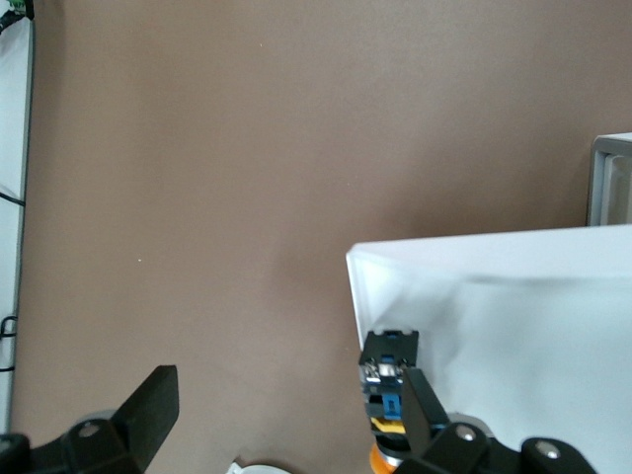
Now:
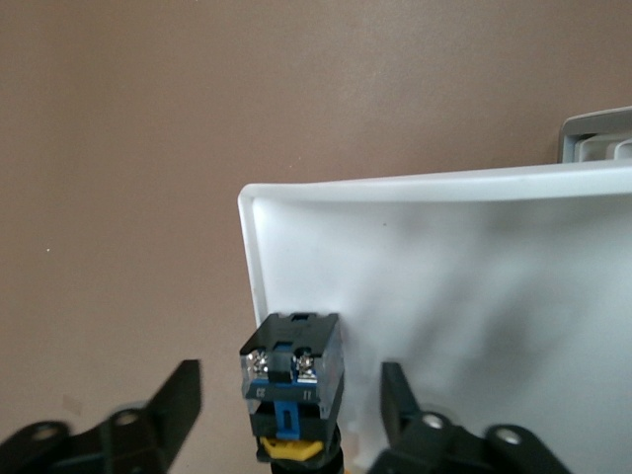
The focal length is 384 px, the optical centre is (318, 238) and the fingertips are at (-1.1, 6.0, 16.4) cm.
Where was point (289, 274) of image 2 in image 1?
[385, 301]
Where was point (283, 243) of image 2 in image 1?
[379, 283]
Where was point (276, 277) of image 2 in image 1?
[376, 304]
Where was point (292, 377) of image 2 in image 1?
[395, 379]
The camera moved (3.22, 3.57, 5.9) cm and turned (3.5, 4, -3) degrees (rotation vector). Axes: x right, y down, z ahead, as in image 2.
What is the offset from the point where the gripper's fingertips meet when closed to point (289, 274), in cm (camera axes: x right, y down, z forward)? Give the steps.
In image 1: (385, 301)
Lens distortion: small
Without the rotation = (385, 301) rotated by (-3.5, -4, 3) degrees = (354, 327)
Shift in x = 354 - 289 = 65 px
Pixels from centre = 354 - 318 = 36 px
Depth = (focal length * move right - pixels from centre * move ahead) / shift = (384 * 3.22 - 36 * 5.9) / 65 = (1236.48 - 212.4) / 65 = 1024.08 / 65 = 15.8 cm
Right of the camera = (x - centre x) * depth / focal length = (289 - 318) * 15.8 / 384 = -1.2 cm
Down from the camera = (y - centre y) * depth / focal length = (274 - 238) * 15.8 / 384 = 1.5 cm
Offset = (right, down, depth) - fingertips = (-1.2, 1.5, 15.8) - (-1.1, 6.0, 16.4) = (-0.1, -4.5, -0.6) cm
Would closing now pinch that exact spot? no
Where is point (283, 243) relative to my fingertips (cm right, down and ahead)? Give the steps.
In image 1: (379, 283)
Lens distortion: small
Without the rotation = (379, 283) rotated by (-3.5, -4, 3) degrees = (349, 309)
Shift in x = 349 - 283 = 66 px
Pixels from centre = 349 - 318 = 31 px
Depth = (focal length * move right - pixels from centre * move ahead) / shift = (384 * 3.22 - 31 * 5.9) / 66 = (1236.48 - 182.9) / 66 = 1053.58 / 66 = 16.0 cm
Right of the camera = (x - centre x) * depth / focal length = (283 - 318) * 16.0 / 384 = -1.5 cm
Down from the camera = (y - centre y) * depth / focal length = (243 - 238) * 16.0 / 384 = 0.2 cm
Offset = (right, down, depth) - fingertips = (-1.5, 0.2, 16.0) - (-1.1, 6.0, 16.4) = (-0.4, -5.8, -0.4) cm
Would closing now pinch that exact spot? no
